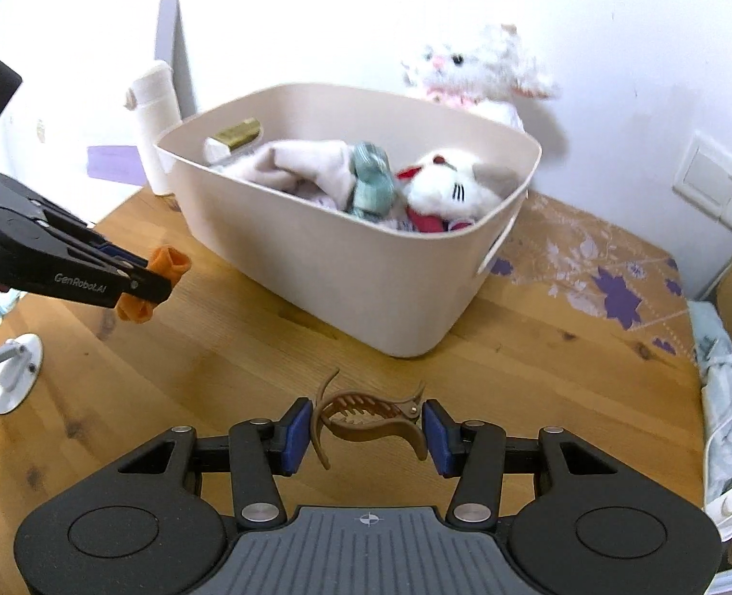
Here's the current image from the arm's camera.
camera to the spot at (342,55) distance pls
41.8 cm
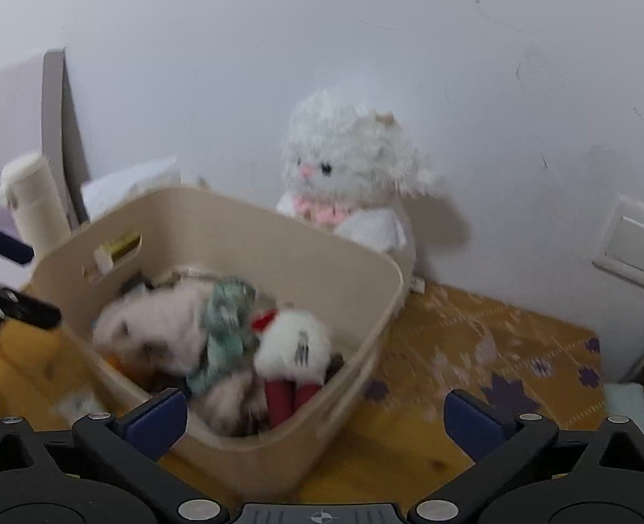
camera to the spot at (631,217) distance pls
33.7 cm
